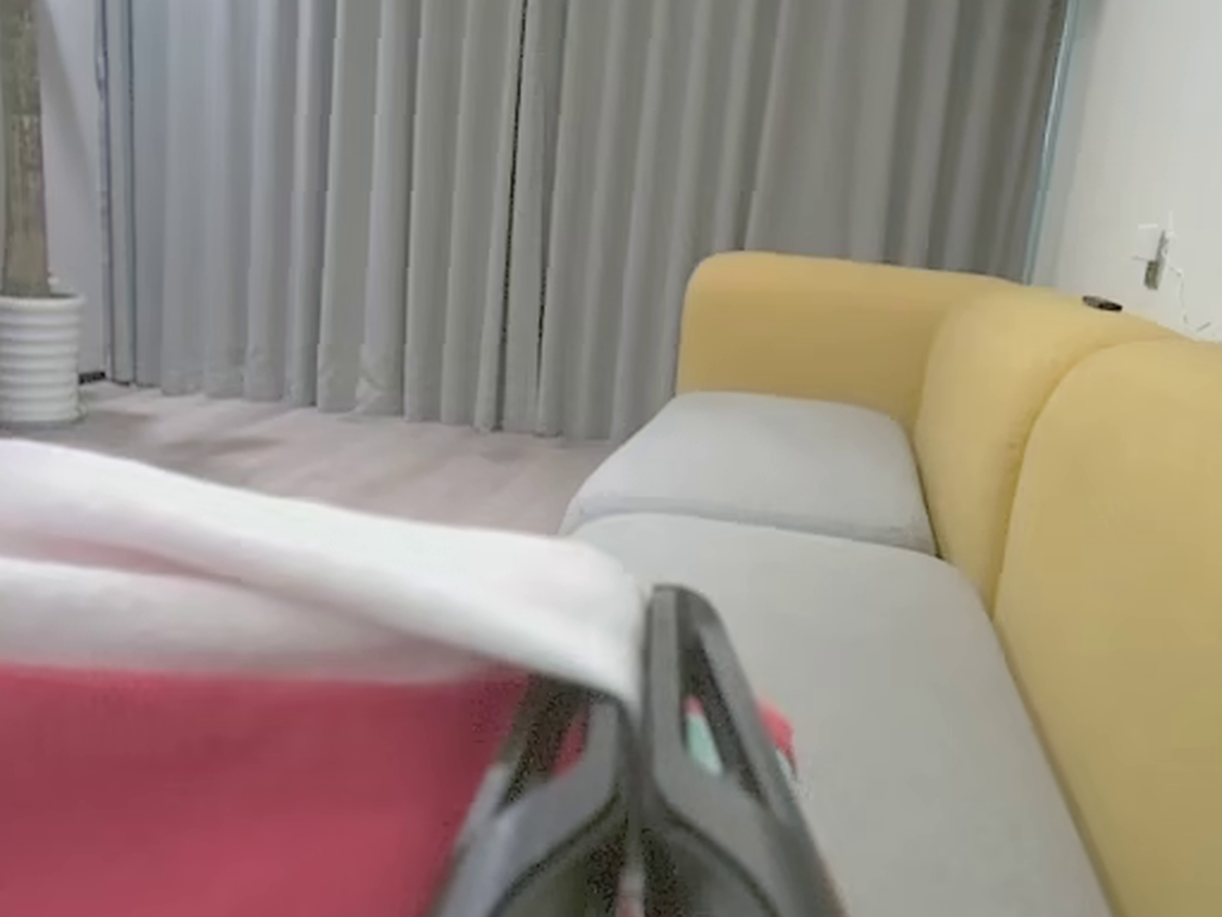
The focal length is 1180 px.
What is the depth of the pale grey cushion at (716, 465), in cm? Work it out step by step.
Actual size ≈ 54.8 cm
Opposite edges: (608, 459), (918, 478)
Size in the image = √((918 - 608)² + (478 - 459)²) = 311 px
Depth = focal length · actual size / size in the image = 1180 · 54.8 / 311 = 207.9 cm
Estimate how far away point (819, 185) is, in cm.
359.5
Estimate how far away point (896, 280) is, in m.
2.881
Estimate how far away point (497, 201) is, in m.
3.750
